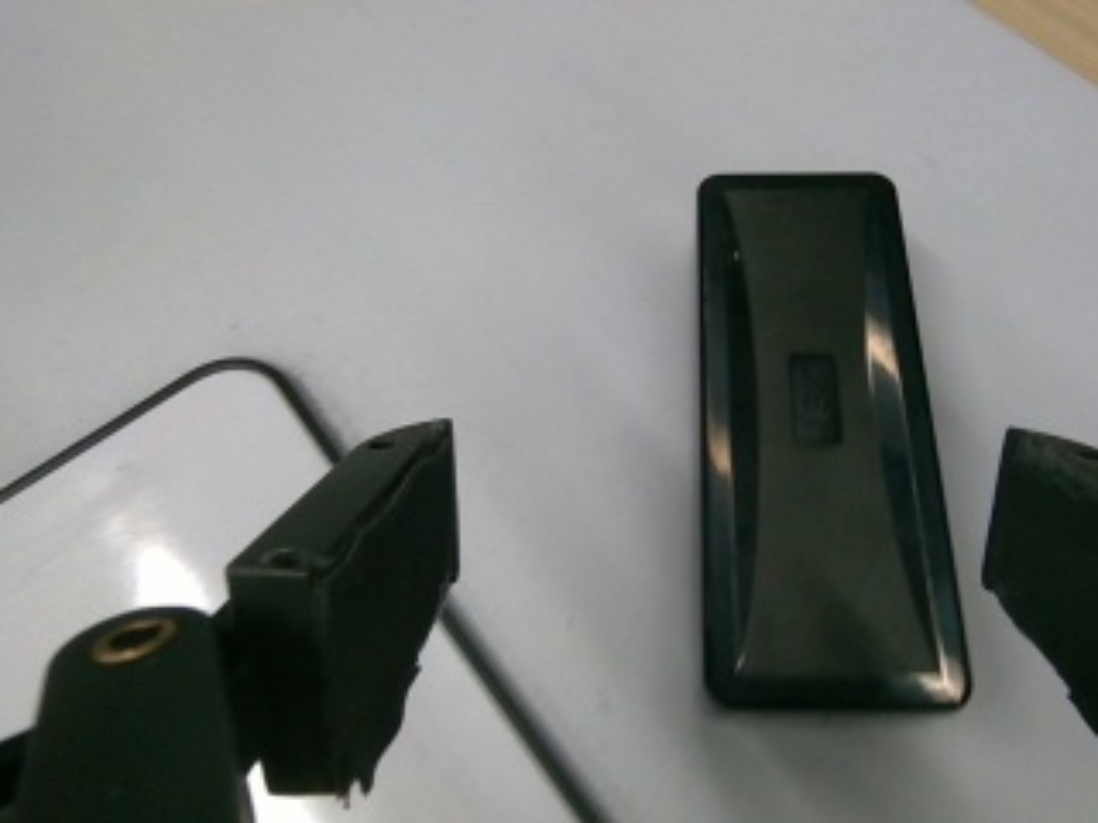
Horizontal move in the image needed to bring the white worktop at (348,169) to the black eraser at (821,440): right.
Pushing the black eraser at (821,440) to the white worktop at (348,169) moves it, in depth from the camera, farther
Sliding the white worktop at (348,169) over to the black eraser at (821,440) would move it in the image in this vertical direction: down.
